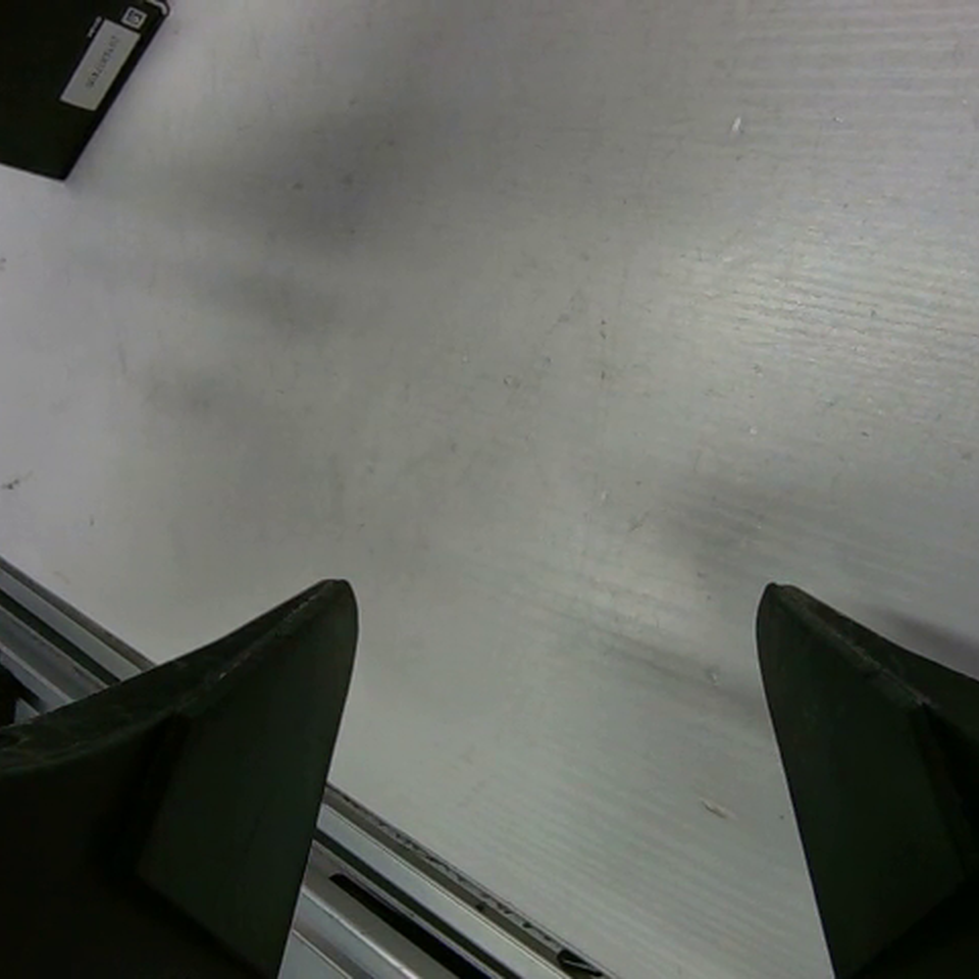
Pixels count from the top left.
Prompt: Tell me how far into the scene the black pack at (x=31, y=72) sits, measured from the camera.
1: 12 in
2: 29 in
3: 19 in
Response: 1

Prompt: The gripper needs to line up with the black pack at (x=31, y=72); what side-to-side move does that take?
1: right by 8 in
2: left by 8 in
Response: 2

